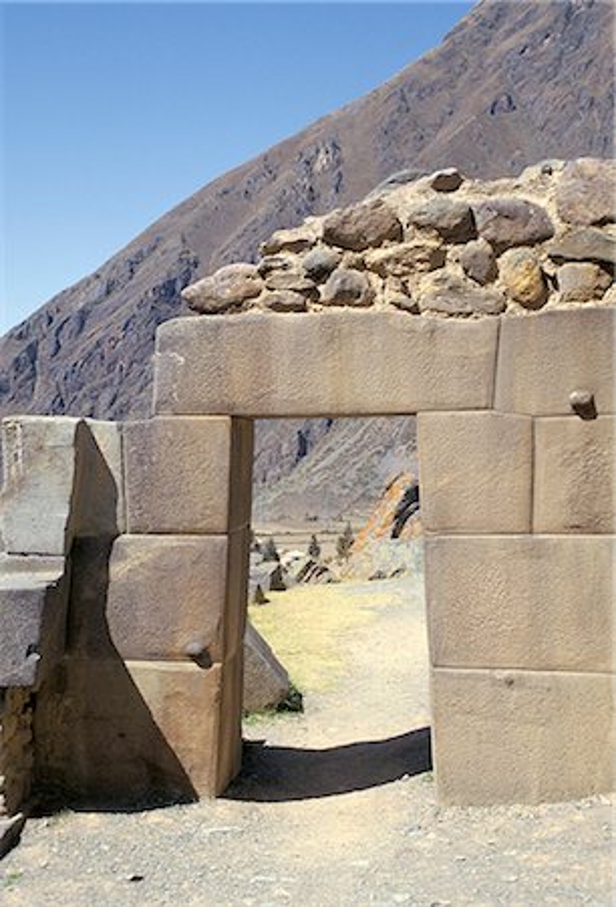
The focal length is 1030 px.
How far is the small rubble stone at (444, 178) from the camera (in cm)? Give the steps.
Endpoints: (429, 180), (463, 180)
Actual size ≈ 19.7 cm
Apparent size = 463 − 429 = 34 px
Depth = focal length × actual size ÷ apparent size = 1030 × 19.7 ÷ 34 = 596.8 cm
